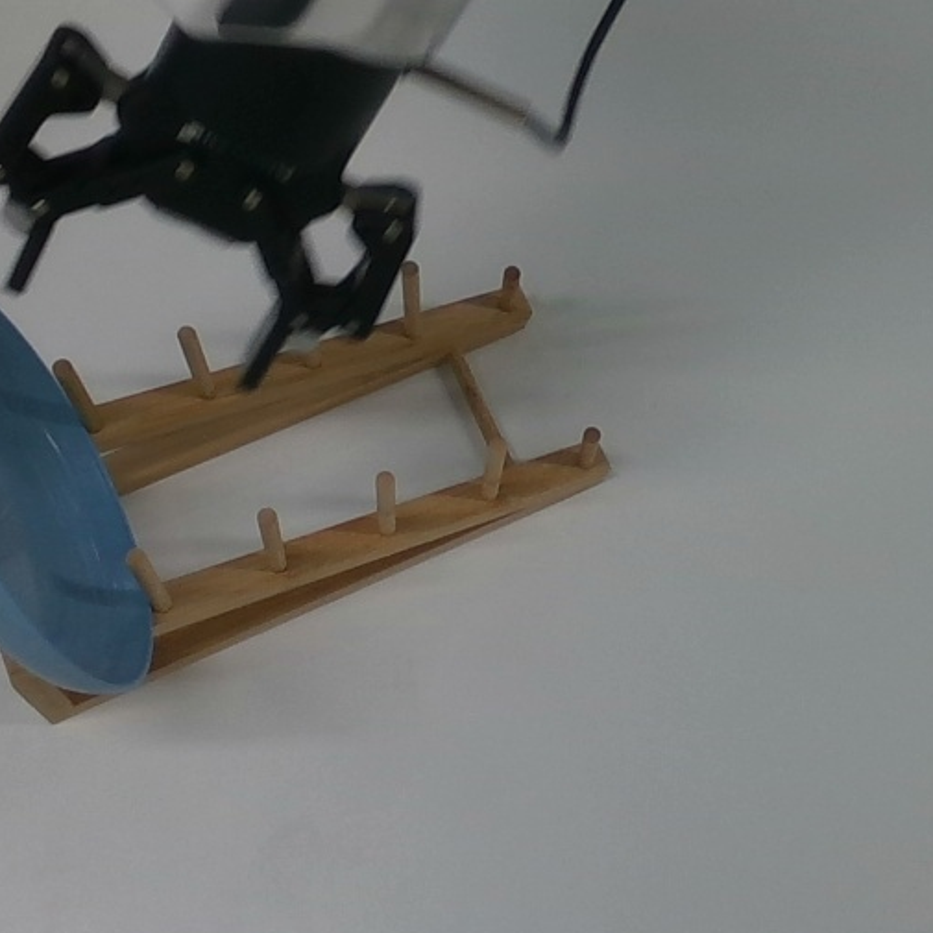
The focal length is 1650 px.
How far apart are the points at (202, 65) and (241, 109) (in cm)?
1.9
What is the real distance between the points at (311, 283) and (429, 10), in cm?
14.6
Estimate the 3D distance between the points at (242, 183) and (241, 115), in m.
0.048
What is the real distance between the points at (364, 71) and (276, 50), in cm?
2.9
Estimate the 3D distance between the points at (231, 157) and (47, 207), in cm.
6.9
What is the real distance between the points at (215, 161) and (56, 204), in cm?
6.0
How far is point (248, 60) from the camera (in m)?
0.514
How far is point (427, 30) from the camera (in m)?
0.512
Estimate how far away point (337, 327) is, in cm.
60.4
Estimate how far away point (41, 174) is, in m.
0.577
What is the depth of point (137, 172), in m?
0.560
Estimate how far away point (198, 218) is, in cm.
57.8
